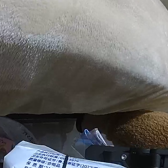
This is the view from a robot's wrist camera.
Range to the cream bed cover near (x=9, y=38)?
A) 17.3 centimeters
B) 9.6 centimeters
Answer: B
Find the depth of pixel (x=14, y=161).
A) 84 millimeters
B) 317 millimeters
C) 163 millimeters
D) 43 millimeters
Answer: A
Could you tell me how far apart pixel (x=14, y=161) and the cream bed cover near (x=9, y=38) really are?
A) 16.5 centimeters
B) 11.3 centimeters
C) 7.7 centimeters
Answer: C
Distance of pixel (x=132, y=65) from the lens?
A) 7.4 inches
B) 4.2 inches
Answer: A
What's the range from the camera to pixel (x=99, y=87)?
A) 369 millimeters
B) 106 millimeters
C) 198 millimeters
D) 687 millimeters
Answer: C
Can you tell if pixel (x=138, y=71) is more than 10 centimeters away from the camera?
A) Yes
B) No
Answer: A
